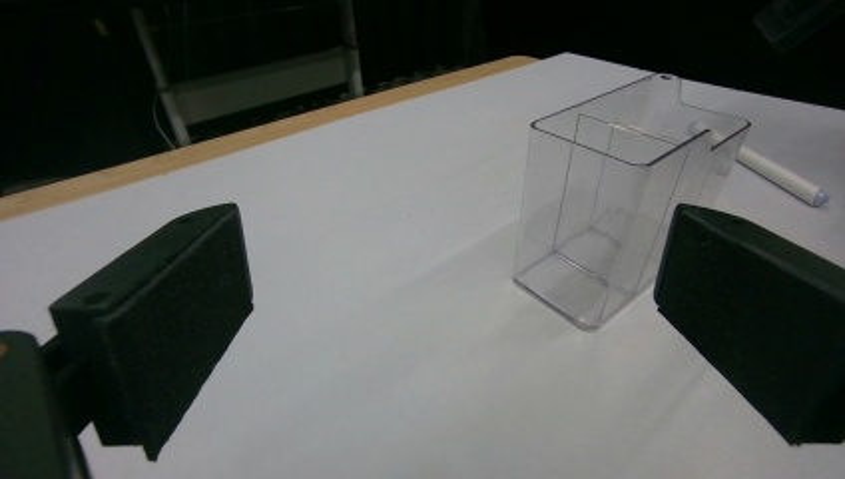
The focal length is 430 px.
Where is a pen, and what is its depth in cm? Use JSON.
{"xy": [772, 172], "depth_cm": 35.2}
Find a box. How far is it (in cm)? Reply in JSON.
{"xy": [622, 196], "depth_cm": 18.8}
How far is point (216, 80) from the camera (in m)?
1.630
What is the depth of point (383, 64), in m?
2.405
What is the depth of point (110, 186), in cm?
42.6
